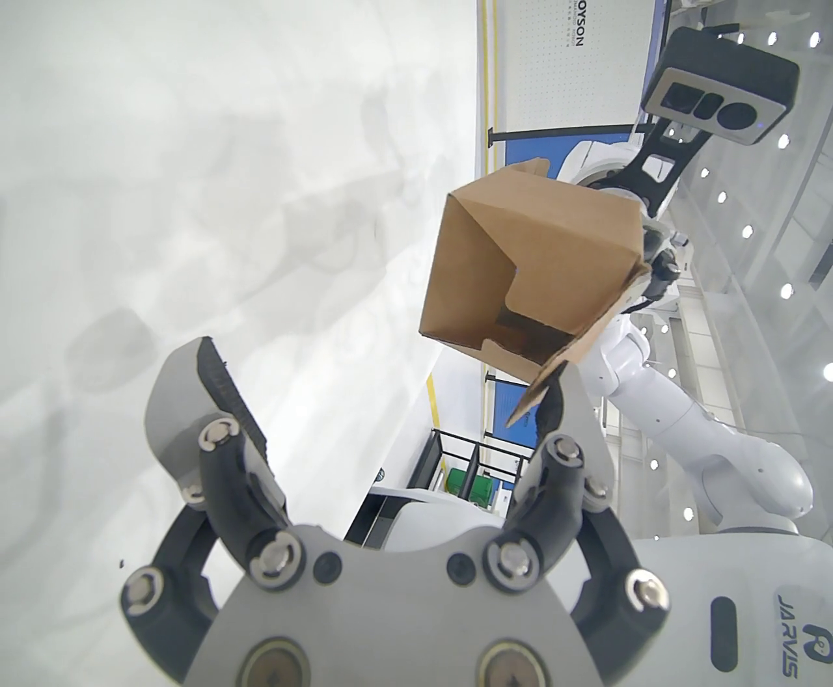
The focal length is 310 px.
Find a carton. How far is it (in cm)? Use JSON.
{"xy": [536, 261], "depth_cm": 12.8}
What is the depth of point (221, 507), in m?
0.07
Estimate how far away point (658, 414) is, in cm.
47.2
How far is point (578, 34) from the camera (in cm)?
189.9
